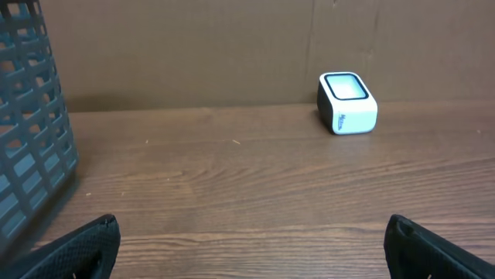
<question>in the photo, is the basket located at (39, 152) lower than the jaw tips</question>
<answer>No</answer>
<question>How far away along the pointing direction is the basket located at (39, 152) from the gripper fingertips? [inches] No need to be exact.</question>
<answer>7 in</answer>
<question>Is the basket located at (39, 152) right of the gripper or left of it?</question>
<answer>Left</answer>
